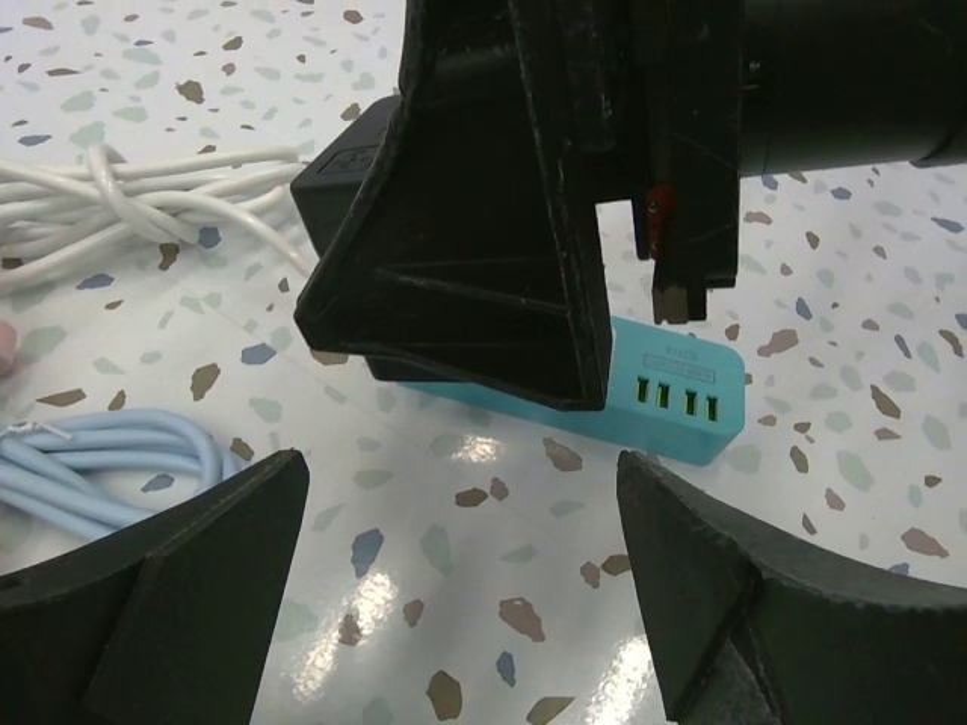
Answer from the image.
Distance, please: fingertips to the blue power strip.
roughly 14.1 cm

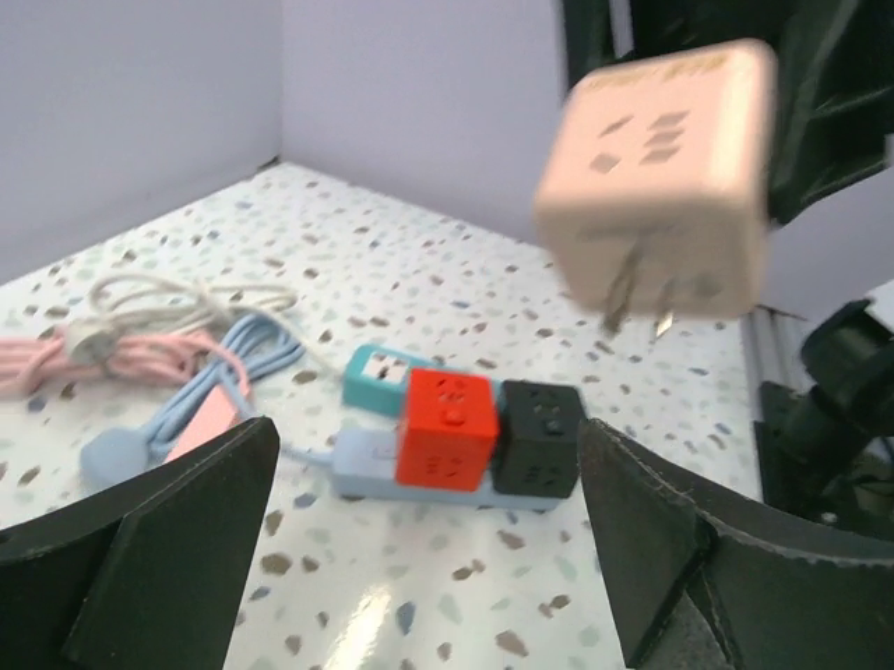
Distance, please: fingertips to the plug near 650,203.
roughly 8.1 cm

